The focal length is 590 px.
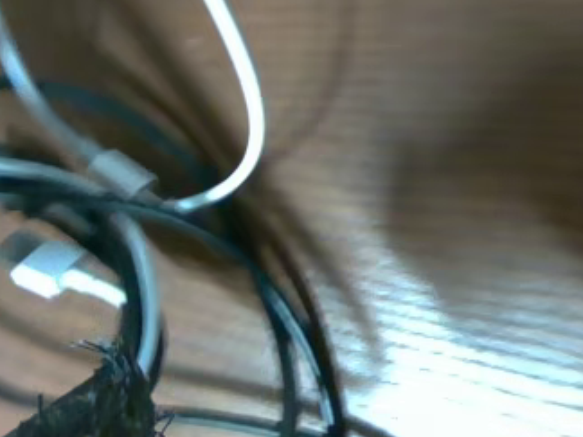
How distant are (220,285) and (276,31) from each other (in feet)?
0.240

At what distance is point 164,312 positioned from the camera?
0.184 m

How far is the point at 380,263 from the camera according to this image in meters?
0.148

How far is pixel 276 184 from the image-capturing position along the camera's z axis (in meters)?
0.162

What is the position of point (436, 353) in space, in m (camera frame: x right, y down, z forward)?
(0.036, 0.033, 0.142)

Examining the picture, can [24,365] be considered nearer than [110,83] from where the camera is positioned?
No

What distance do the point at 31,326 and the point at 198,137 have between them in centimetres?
9.4

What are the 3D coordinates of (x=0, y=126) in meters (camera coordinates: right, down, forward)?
(-0.099, -0.032, 0.215)

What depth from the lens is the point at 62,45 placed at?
198 millimetres

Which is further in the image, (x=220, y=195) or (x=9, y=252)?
(x=9, y=252)

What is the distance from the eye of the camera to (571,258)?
125 millimetres

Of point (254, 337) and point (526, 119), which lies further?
point (254, 337)

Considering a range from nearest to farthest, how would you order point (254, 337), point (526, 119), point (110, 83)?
1. point (526, 119)
2. point (254, 337)
3. point (110, 83)

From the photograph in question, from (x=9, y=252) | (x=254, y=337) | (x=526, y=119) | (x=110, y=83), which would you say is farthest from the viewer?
(x=9, y=252)

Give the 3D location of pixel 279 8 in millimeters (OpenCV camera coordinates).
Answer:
(-3, -57, 157)

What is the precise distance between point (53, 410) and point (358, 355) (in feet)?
0.286

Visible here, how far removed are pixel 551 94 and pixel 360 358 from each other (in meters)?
0.081

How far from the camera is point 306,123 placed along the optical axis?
15.6 cm

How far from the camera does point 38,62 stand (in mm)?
204

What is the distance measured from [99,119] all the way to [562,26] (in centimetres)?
14.0

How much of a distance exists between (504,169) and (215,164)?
82mm

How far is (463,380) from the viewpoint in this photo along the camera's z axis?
0.457ft

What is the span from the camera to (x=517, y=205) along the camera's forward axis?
5.11 inches
